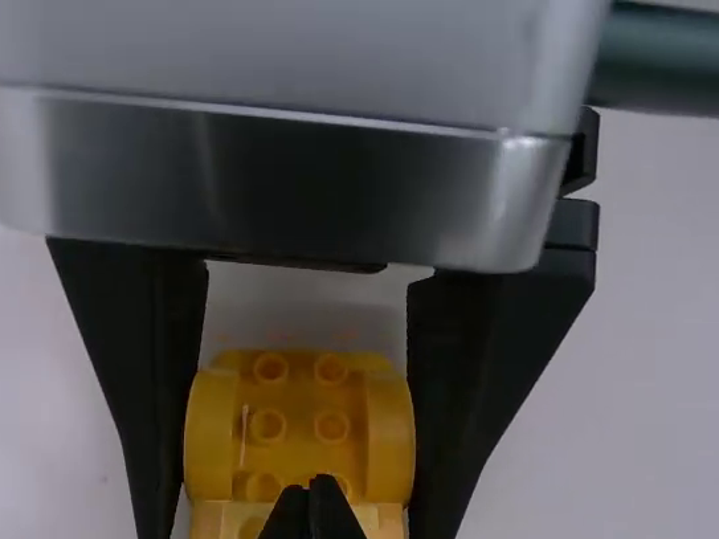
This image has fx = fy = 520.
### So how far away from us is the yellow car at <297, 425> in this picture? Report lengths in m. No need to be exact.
From the lens, the yellow car at <297, 425> is about 0.12 m away.

